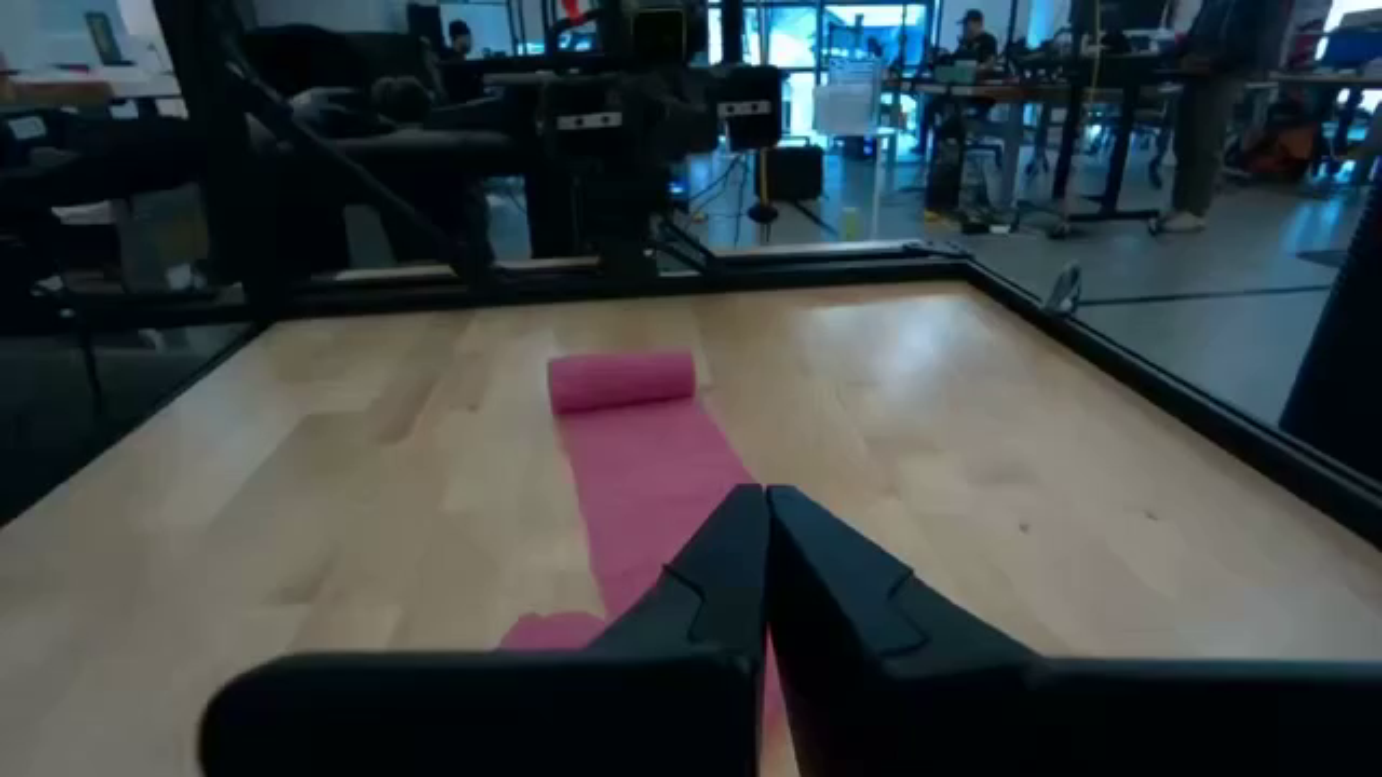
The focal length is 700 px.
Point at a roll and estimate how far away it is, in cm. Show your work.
Pixel: (622, 380)
Endpoints: (549, 386), (695, 370)
Size in pixels = √((695 - 549)² + (386 - 370)²) = 147 px
Actual size ≈ 10.2 cm
Distance = focal length · actual size / size in pixels = 700 · 10.2 / 147 = 48.6 cm
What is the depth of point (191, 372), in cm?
58.1
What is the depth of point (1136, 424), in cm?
45.5
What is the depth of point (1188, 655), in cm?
28.2
